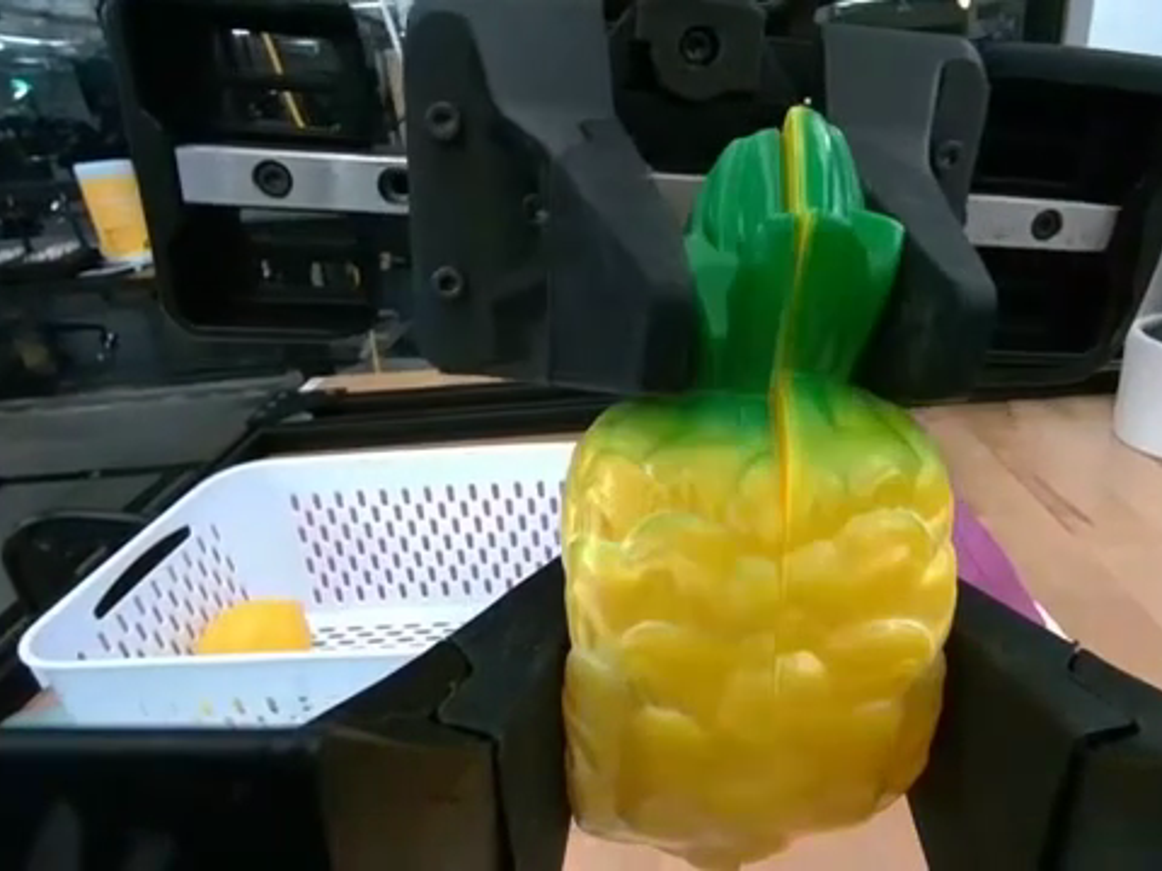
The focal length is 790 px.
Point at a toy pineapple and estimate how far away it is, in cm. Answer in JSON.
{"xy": [761, 608], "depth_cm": 7.2}
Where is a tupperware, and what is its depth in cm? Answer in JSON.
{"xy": [323, 569], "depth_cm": 39.3}
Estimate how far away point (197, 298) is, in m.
0.130
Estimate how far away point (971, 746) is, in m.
0.075
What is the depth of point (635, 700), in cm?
7.4
